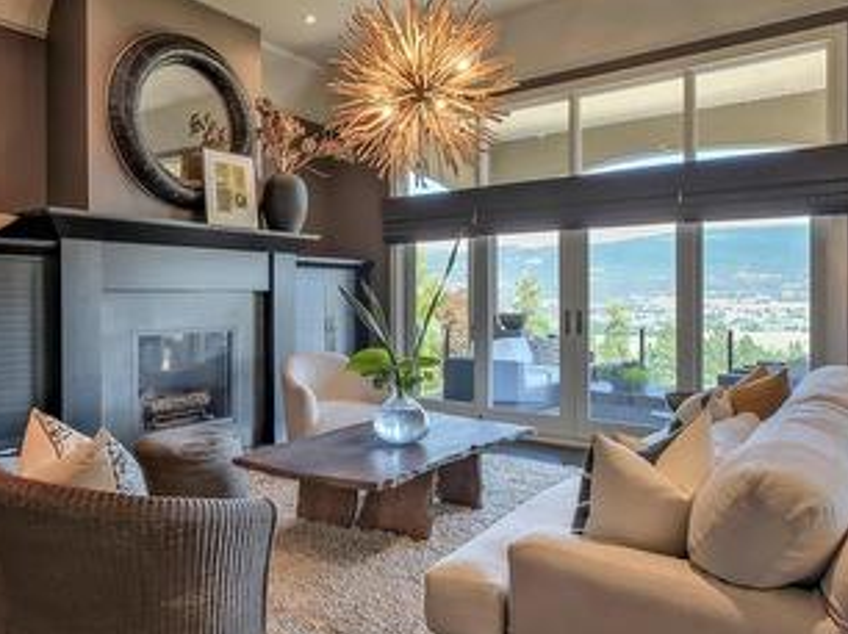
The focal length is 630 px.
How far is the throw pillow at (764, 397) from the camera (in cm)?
267.6
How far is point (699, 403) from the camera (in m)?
2.595
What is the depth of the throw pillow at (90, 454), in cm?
177.3
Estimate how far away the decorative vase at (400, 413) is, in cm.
304.5
